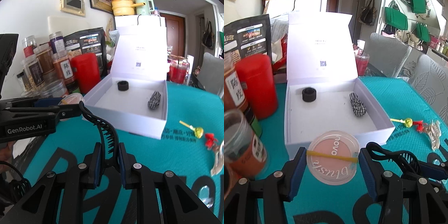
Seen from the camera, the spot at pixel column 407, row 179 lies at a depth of 69 mm.
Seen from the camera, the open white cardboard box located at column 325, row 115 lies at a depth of 321 mm.
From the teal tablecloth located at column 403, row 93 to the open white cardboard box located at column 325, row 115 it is 351 mm.
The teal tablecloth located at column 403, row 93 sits 462 mm from the camera.
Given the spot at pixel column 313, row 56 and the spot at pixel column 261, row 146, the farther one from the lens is the spot at pixel column 313, row 56.
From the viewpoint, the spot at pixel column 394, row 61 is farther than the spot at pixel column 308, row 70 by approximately 434 mm.
